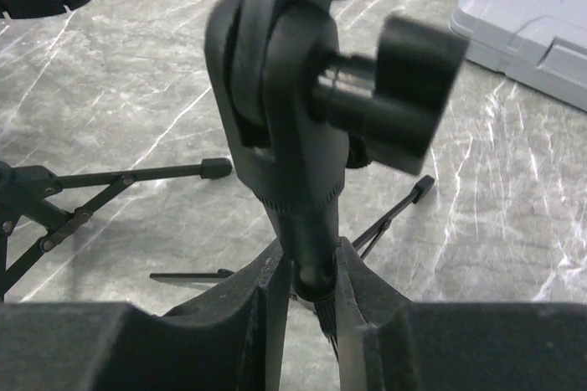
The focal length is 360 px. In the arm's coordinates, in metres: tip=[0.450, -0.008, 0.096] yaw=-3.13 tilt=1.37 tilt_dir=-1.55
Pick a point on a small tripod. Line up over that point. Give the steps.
Small tripod: at (7, 192)
Where the gripper would land: (319, 297)
Gap right in the image: about -0.161 m
Gap up in the image: about 0.037 m
Image right, in the arm's axes = (cos(yaw), sin(yaw)) = (cos(-3.13), sin(-3.13)) = (-1.000, -0.012)
Image up, in the arm's axes = (-sin(yaw), cos(yaw)) = (0.012, -1.000)
Move = gap right * image right + gap up * image up = -0.161 * (-1.000, -0.012) + 0.037 * (0.012, -1.000) = (0.161, -0.035) m
New position = tip + move = (0.450, -0.008) + (0.161, -0.035) = (0.611, -0.043) m
Distance to move = sqrt(0.161^2 + (-0.035)^2) = 0.165 m
Lined up before the move (within 0.02 m)? 0.165 >= 0.02, so no
